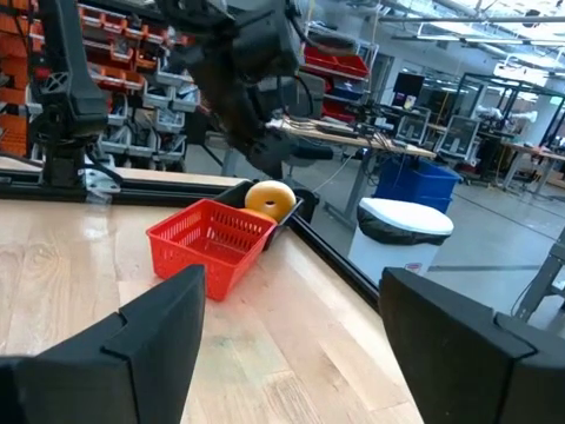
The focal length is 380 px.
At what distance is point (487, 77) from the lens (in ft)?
16.508

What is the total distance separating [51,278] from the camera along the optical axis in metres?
0.380

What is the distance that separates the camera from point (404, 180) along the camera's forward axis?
10.016ft

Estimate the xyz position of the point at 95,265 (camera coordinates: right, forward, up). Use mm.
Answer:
(-216, 423, -62)

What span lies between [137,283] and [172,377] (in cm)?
36.9

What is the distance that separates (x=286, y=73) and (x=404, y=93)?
495.8 cm

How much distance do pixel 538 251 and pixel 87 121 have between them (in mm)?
4220

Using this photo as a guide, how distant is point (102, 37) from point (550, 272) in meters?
2.872

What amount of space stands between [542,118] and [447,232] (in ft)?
14.435

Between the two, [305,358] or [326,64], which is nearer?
[305,358]

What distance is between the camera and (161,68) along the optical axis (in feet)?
6.596

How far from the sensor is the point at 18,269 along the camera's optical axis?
37.9 cm

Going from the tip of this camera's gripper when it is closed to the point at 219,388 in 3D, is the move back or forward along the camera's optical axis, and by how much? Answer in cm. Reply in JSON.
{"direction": "forward", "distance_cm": 20.3}

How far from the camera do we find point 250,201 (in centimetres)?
56.5

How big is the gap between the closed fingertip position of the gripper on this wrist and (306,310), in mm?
358

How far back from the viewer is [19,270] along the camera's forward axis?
1.240ft

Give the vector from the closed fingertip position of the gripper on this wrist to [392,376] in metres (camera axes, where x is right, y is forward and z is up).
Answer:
(0.106, 0.275, -0.145)

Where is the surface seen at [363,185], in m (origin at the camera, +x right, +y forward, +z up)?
(0.655, 3.181, 0.217)

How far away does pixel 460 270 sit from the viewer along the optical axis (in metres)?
2.916

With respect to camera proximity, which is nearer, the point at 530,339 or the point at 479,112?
the point at 530,339

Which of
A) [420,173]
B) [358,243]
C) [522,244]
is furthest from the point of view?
[522,244]

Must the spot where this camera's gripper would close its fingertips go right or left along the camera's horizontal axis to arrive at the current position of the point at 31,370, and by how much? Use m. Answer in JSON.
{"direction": "left", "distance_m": 0.027}

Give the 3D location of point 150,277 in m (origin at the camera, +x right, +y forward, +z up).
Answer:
(-0.153, 0.429, -0.076)

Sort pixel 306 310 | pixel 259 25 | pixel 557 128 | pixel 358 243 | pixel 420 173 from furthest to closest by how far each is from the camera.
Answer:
pixel 557 128 → pixel 420 173 → pixel 358 243 → pixel 306 310 → pixel 259 25

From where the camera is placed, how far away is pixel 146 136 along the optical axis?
2156mm

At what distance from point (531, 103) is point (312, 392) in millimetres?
5880

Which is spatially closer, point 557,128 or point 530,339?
point 530,339
